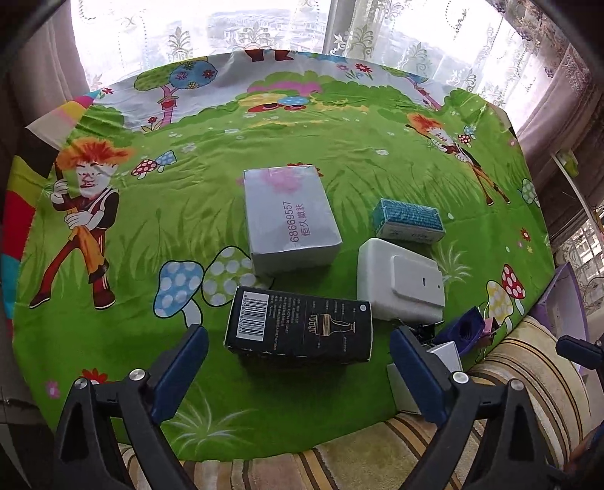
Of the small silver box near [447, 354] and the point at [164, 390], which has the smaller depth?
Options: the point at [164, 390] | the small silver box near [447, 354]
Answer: the point at [164, 390]
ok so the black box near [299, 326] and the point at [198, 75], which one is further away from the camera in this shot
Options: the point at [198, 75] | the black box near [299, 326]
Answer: the point at [198, 75]
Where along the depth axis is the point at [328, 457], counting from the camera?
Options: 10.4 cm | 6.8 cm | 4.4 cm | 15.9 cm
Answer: 10.4 cm
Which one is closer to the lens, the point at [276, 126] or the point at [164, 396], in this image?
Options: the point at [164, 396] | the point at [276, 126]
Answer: the point at [164, 396]
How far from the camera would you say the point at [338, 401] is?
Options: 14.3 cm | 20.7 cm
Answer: 14.3 cm
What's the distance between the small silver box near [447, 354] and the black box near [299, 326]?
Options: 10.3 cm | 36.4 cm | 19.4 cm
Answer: 10.3 cm
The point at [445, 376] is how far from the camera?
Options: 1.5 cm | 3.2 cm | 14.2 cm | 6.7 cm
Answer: 6.7 cm
